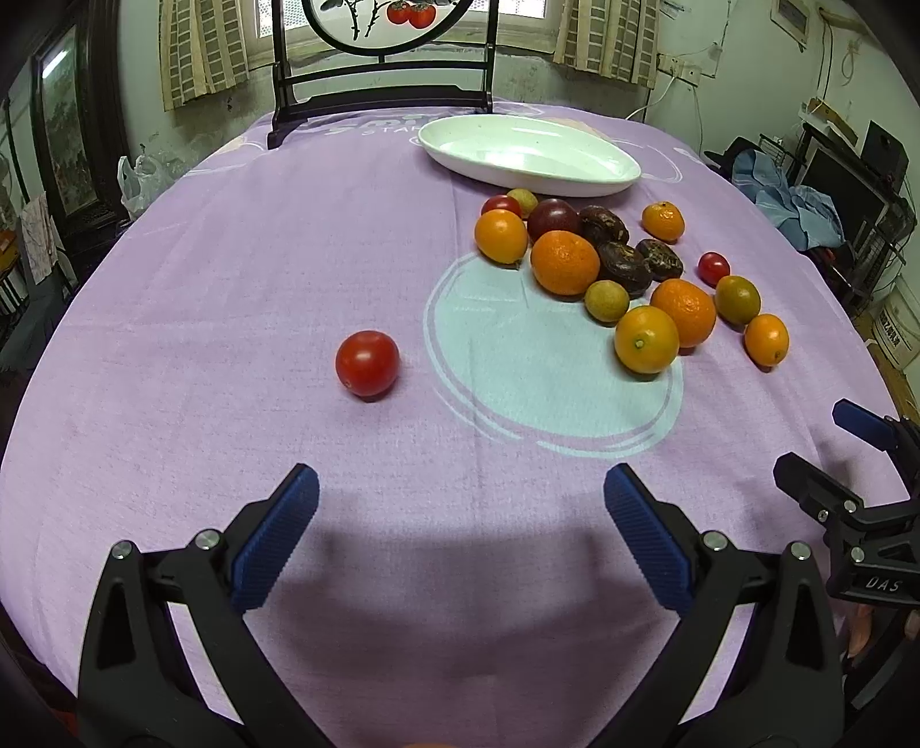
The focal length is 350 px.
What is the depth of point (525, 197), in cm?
25.8
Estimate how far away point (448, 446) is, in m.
0.150
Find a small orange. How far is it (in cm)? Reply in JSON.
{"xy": [662, 219], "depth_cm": 26.5}
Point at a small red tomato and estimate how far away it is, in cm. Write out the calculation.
Position in the image: (368, 354)
Endpoints: (367, 330), (367, 396)
Span in the image = 396 − 330 = 66 px
Physical span ≈ 3.0 cm
Depth = focal length × physical span / span in the image = 350 × 3.0 / 66 = 15.9 cm
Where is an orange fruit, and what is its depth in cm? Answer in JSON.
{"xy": [563, 260], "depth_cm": 19.6}
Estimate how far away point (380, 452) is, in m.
0.147
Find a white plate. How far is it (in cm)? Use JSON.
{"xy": [544, 157], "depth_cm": 37.2}
